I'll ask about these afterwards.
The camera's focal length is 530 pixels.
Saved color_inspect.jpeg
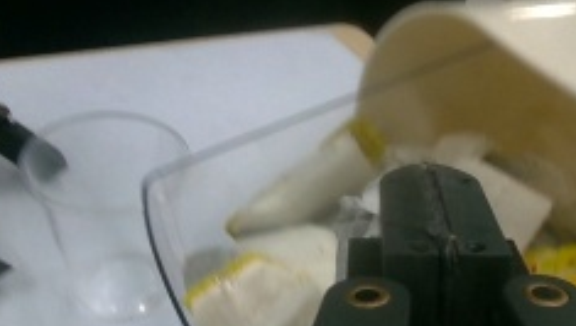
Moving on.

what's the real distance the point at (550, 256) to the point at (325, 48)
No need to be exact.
414 millimetres.
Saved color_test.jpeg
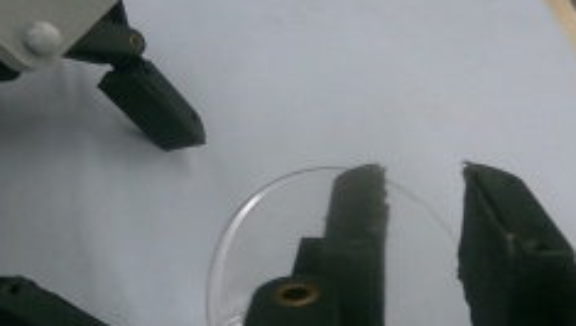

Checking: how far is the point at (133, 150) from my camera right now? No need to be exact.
235 millimetres.
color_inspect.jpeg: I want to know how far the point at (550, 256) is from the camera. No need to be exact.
177 millimetres.
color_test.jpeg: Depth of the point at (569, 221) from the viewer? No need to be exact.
288 millimetres.
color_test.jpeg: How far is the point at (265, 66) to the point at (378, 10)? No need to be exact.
94 millimetres.
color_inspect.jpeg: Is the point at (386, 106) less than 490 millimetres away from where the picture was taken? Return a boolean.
True
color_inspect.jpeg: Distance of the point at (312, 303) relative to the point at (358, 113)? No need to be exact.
74 millimetres.
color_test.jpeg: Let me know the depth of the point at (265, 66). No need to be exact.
279 millimetres.
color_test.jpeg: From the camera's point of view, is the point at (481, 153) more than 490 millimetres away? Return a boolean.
False
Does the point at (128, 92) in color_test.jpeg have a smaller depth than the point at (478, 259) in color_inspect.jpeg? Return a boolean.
False
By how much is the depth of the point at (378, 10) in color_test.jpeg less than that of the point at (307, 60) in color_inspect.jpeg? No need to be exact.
206 millimetres.
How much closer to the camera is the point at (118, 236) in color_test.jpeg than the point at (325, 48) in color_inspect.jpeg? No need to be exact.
343 millimetres.
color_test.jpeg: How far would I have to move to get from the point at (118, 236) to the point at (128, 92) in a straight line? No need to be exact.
55 millimetres.
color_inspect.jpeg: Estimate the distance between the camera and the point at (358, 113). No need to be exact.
199 millimetres.
